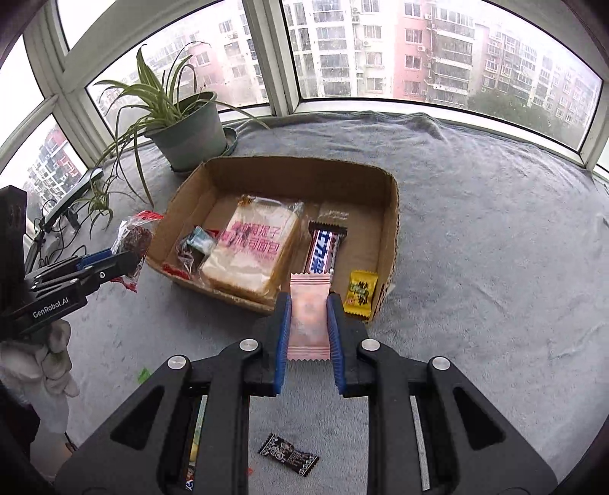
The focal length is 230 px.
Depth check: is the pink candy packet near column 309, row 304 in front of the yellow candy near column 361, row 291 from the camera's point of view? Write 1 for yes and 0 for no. 1
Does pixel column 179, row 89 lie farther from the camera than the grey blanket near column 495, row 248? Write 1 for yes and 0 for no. 1
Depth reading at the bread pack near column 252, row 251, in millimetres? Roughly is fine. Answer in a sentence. The bread pack near column 252, row 251 is at a depth of 230 mm.
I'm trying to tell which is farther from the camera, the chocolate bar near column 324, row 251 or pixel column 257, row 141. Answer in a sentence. Looking at the chocolate bar near column 324, row 251 and pixel column 257, row 141, the one further back is pixel column 257, row 141.
